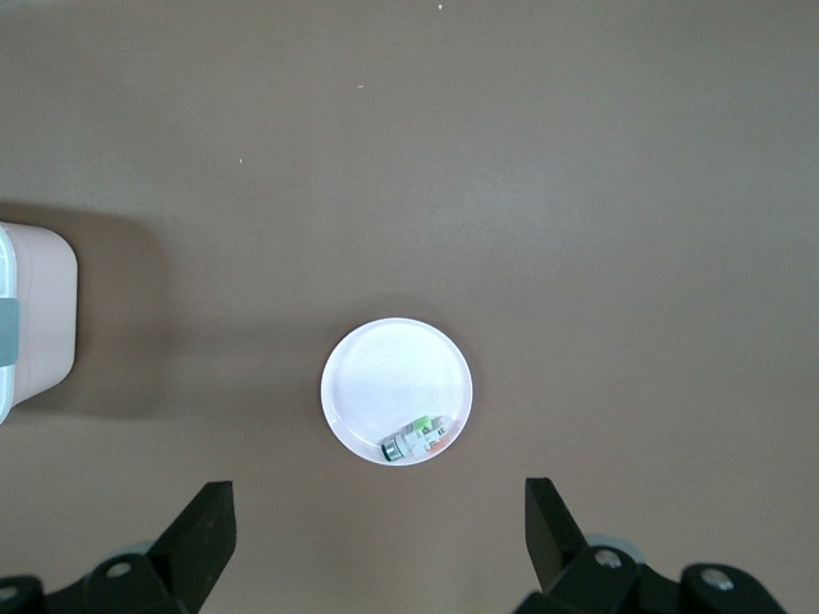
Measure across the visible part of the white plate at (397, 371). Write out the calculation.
Actual size ≈ 18.3 cm
Edge pixels: (321, 392), (471, 392)
Size in the image = 471 - 321 = 150 px
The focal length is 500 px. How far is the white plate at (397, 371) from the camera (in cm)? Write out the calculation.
Distance from the camera = focal length * actual size / size in the image = 500 * 18.3 / 150 = 61.0 cm
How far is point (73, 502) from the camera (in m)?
0.635
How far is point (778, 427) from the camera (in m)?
0.622
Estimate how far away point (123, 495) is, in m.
0.634
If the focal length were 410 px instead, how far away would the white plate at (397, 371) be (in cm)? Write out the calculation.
Distance from the camera = focal length * actual size / size in the image = 410 * 18.3 / 150 = 50.0 cm
